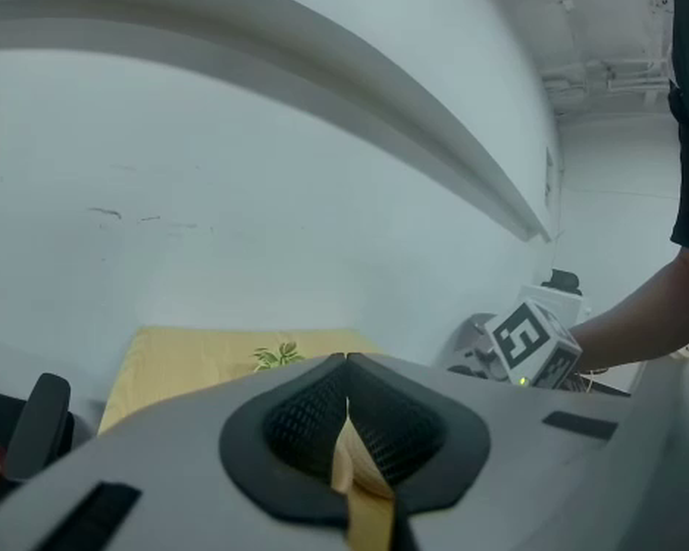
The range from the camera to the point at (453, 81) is 538mm.
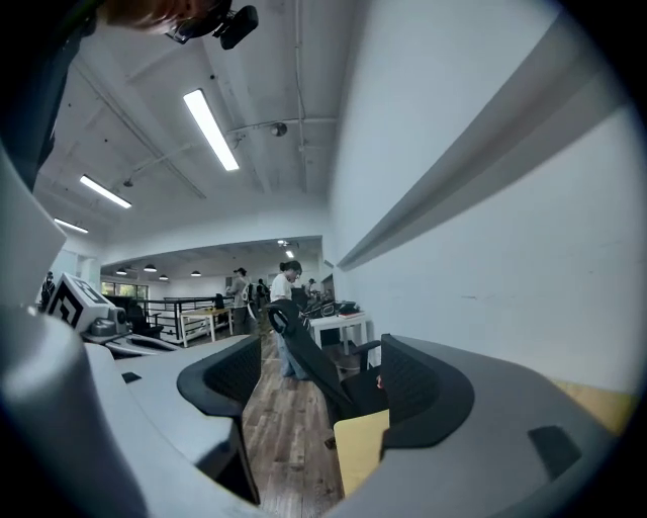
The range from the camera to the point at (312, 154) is 2133mm.
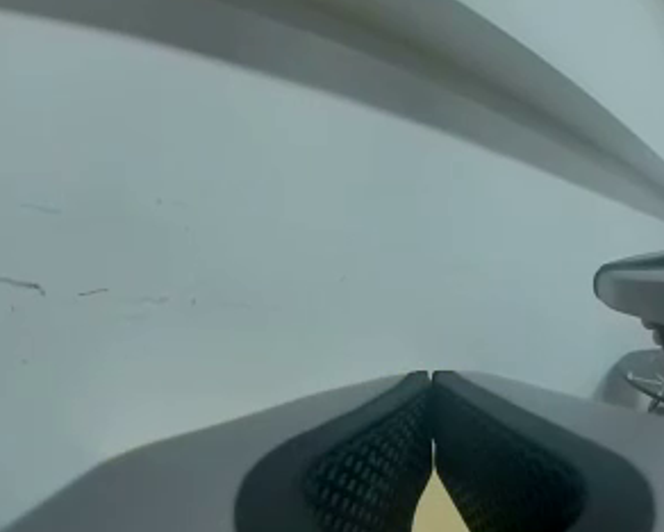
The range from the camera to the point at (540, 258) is 804mm.
